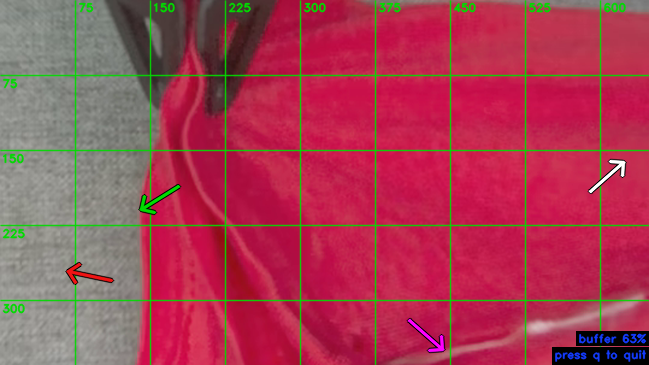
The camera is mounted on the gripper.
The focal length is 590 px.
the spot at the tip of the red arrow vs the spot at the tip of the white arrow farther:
the spot at the tip of the white arrow
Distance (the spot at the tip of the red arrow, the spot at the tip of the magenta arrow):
2.9 in
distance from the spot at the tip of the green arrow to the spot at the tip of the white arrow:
4.0 in
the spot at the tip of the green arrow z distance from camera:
4.4 in
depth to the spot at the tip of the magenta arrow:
4.7 in
